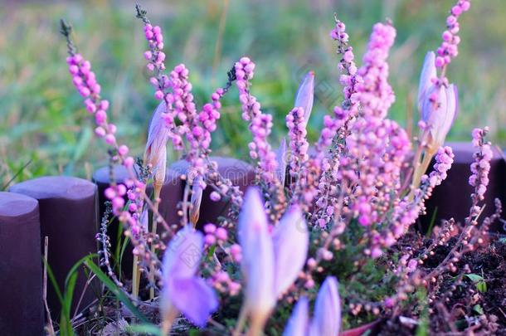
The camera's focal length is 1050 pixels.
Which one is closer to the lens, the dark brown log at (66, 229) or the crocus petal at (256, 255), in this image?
The crocus petal.
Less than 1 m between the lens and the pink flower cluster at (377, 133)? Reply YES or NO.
YES.
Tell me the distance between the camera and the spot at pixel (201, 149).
~0.633 m.
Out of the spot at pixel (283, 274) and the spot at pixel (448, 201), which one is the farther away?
The spot at pixel (448, 201).
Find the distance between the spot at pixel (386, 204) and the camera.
~0.600 m.
